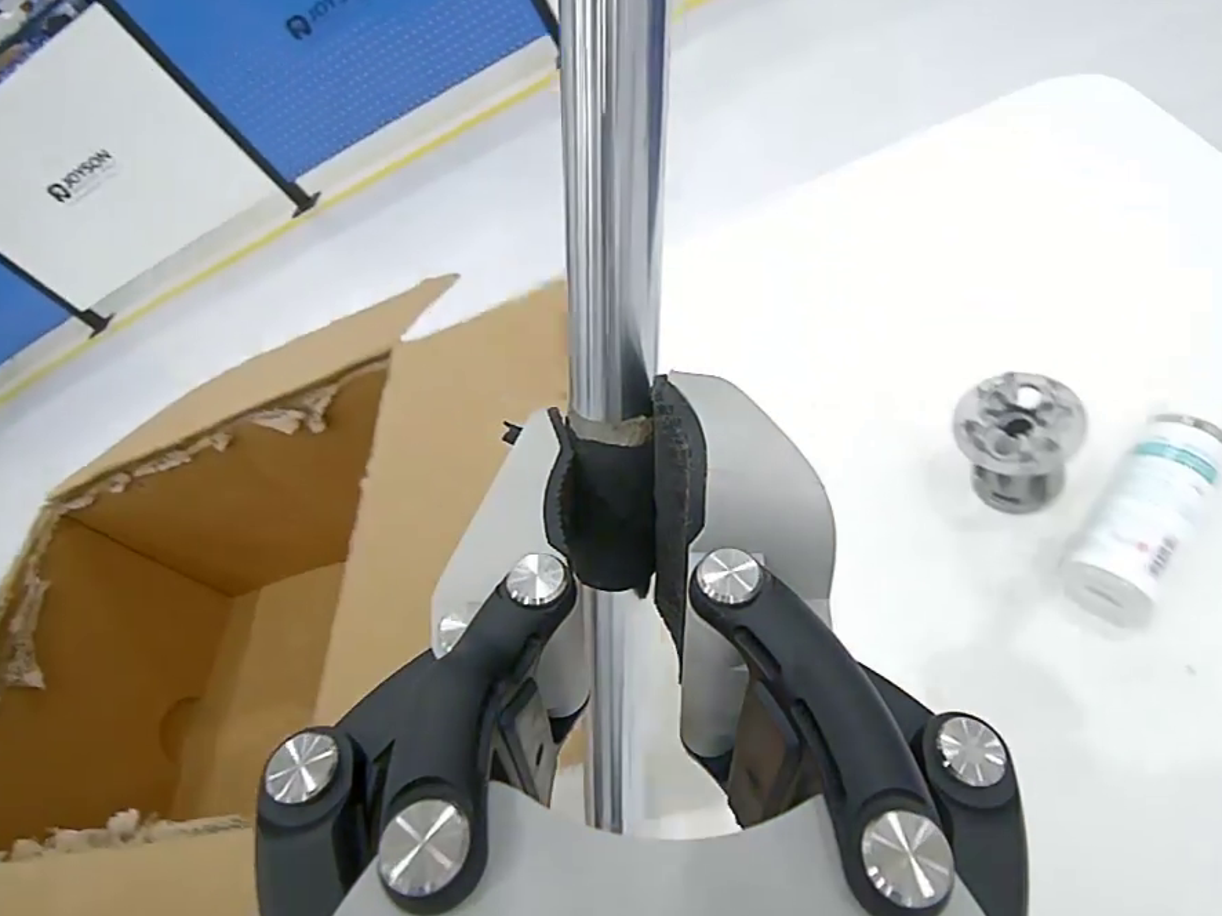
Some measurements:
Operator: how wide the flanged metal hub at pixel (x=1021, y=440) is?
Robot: 5.5 cm, roughly.
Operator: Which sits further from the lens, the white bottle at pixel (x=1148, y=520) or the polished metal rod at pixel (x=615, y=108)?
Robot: The white bottle sits farther back.
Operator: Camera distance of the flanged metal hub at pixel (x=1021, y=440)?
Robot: Depth: 29.8 cm.
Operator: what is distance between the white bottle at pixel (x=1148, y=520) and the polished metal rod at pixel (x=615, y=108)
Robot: Close to 28.3 cm.
